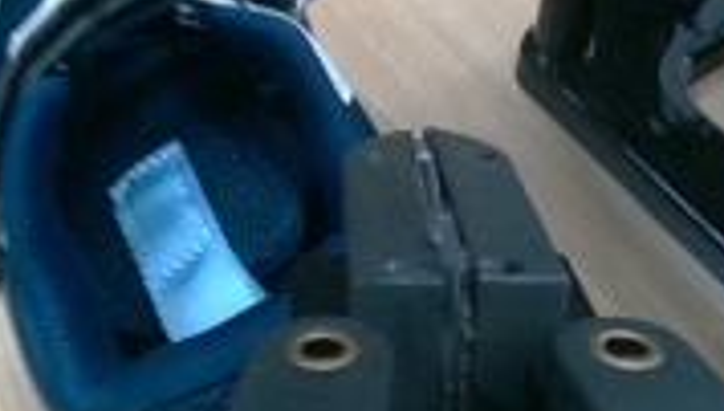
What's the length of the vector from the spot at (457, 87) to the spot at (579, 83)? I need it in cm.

3.8

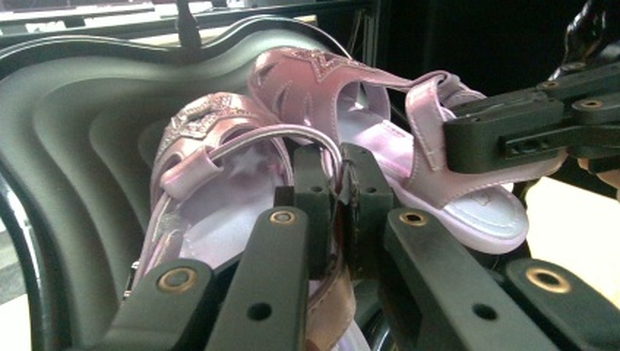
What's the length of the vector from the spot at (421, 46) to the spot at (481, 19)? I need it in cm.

26.1

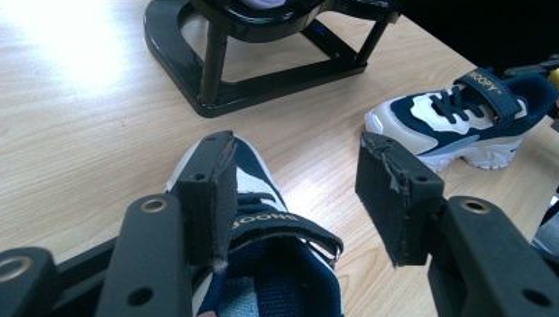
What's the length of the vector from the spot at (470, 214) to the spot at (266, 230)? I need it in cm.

7.6

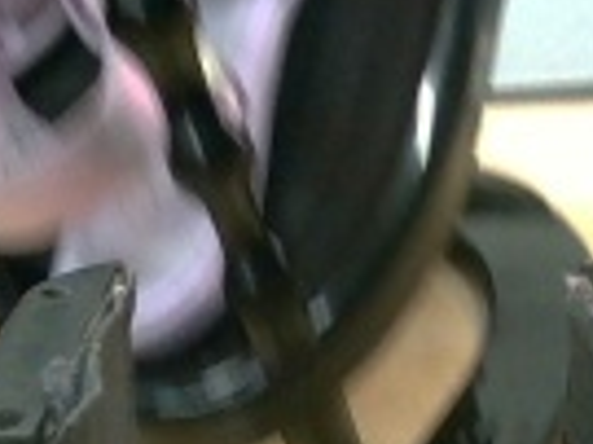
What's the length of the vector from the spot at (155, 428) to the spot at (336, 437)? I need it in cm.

3.8

